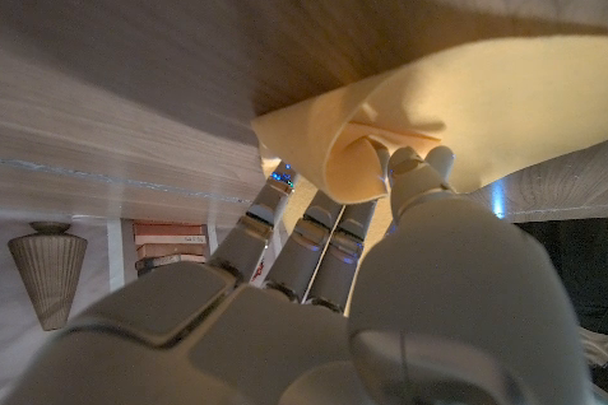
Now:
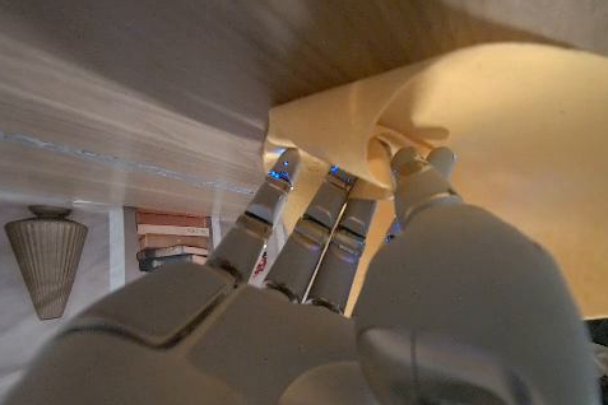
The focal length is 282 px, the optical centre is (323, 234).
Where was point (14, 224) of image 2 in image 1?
[17, 241]
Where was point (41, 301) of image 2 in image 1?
[45, 312]
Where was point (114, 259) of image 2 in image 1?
[113, 269]
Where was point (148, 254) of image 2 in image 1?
[146, 263]
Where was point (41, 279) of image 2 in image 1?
[44, 291]
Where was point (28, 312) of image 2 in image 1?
[33, 323]
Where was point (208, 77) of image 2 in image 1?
[177, 105]
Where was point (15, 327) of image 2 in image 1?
[21, 339]
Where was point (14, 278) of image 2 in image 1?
[18, 291]
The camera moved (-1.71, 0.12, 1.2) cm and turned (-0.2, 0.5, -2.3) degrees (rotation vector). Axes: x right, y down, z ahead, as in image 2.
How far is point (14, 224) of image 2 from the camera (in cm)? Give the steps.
In image 1: (17, 241)
Lens distortion: small
Without the rotation = (17, 241) rotated by (0.2, -0.5, 2.3) degrees = (12, 228)
Parallax in y = 228 - 224 = 4 px, too small to triangulate
Estimated depth ~ 32.5 cm
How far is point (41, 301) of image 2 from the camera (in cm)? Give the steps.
In image 1: (45, 312)
Lens distortion: small, but non-square pixels can throw off triangulation
Estimated depth ~ 35.1 cm
